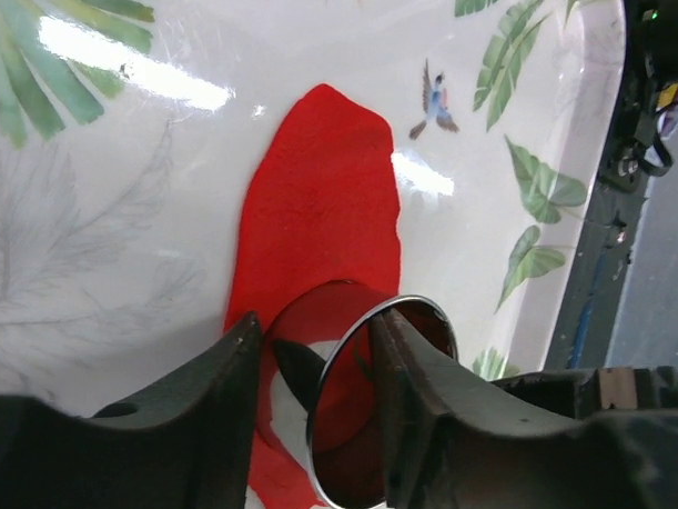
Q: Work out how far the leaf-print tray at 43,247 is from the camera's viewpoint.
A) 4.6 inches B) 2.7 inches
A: A
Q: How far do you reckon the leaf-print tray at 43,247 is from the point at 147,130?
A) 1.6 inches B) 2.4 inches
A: A
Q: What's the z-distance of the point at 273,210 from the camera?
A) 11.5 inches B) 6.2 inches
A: B
